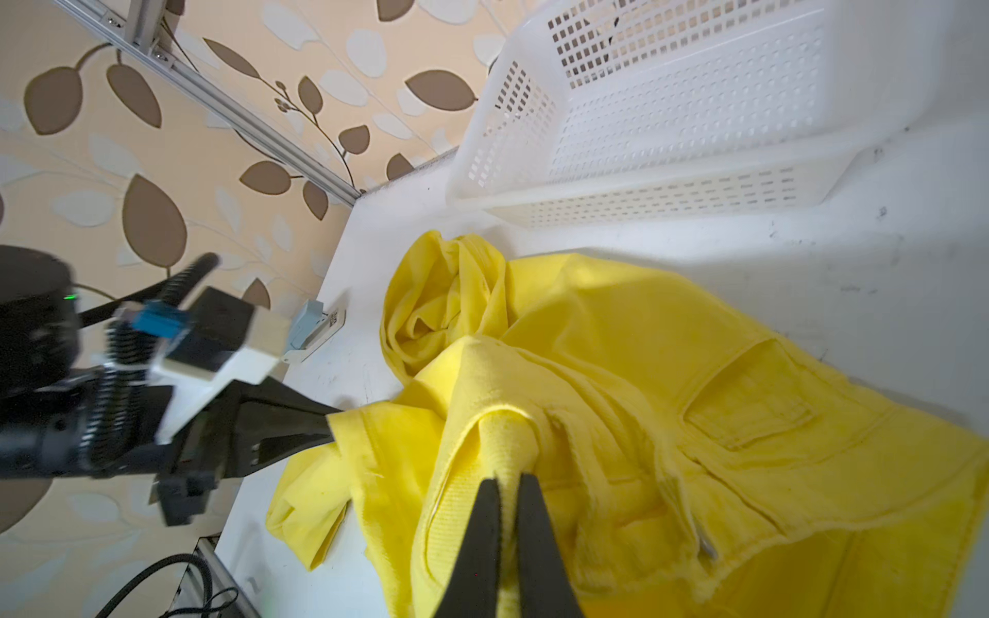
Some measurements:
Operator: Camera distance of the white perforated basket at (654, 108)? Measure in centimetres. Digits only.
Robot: 37.8
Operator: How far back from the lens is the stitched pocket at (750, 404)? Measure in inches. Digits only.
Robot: 8.5
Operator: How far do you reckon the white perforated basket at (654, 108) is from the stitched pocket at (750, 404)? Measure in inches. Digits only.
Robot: 12.0
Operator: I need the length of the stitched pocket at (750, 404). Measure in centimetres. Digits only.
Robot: 6.6
